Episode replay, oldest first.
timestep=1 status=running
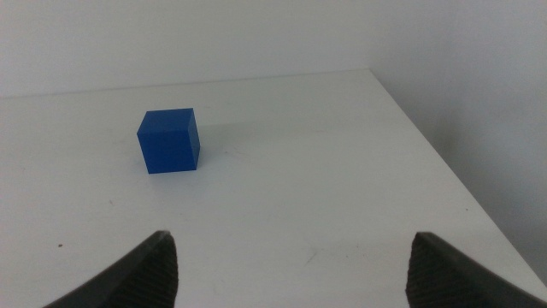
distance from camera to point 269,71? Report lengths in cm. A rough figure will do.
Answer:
about 63 cm
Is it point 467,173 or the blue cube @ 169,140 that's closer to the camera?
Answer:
the blue cube @ 169,140
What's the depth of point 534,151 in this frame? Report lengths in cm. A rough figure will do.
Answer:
about 47 cm
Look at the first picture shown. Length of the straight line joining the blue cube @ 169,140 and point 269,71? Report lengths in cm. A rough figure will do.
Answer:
about 29 cm
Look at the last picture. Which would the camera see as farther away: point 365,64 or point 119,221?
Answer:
point 365,64
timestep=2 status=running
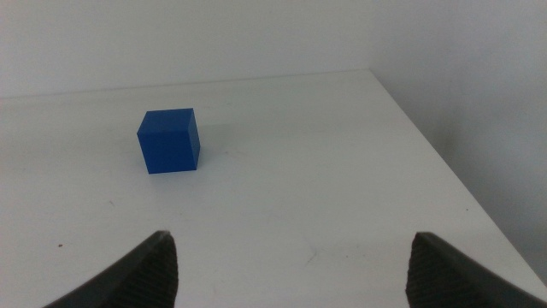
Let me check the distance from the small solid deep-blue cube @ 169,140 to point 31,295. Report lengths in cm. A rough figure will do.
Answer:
about 18 cm
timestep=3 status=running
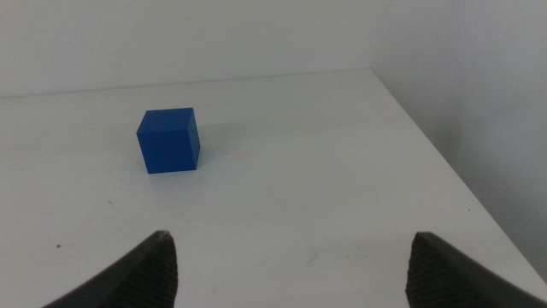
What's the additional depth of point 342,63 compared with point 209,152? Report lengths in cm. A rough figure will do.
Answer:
about 19 cm
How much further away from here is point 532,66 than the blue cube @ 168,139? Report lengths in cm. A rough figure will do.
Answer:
about 7 cm
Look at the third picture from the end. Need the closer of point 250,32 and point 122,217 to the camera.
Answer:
point 122,217
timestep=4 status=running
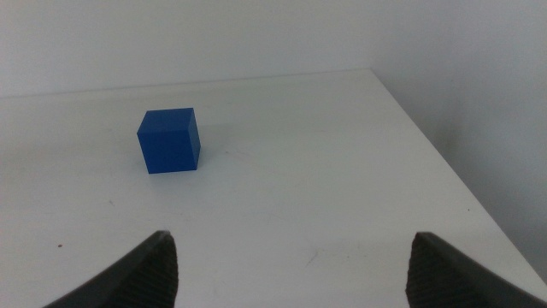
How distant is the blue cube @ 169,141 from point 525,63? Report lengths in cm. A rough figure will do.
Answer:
about 43 cm
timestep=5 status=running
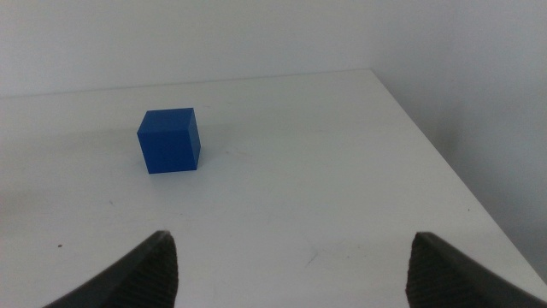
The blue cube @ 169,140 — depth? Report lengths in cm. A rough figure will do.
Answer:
about 39 cm
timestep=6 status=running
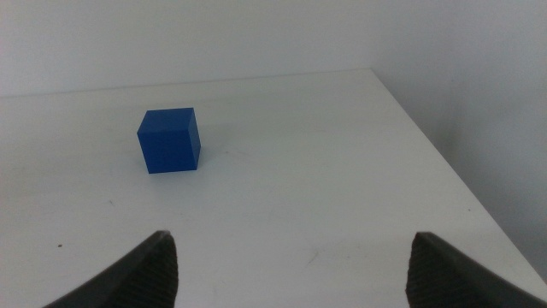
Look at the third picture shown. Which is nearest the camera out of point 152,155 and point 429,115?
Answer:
point 152,155
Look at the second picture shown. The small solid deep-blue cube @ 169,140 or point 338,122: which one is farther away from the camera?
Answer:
point 338,122
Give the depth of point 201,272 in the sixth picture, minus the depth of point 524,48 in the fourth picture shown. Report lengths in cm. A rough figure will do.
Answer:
-17 cm
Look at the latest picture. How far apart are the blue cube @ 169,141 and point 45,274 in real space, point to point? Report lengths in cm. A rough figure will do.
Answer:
about 16 cm
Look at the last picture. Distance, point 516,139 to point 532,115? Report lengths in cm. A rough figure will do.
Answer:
about 4 cm
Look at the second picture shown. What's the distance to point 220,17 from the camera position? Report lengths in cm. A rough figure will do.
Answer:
about 58 cm
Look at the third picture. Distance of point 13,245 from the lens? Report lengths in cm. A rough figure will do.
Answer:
about 33 cm
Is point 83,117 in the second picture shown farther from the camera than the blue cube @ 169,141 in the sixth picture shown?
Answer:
yes
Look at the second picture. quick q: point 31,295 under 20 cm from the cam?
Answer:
no
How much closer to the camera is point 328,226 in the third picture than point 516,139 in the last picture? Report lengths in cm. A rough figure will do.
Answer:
17 cm
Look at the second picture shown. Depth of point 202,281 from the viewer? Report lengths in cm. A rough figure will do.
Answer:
about 29 cm
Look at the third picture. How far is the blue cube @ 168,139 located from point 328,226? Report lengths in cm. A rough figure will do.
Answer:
about 18 cm
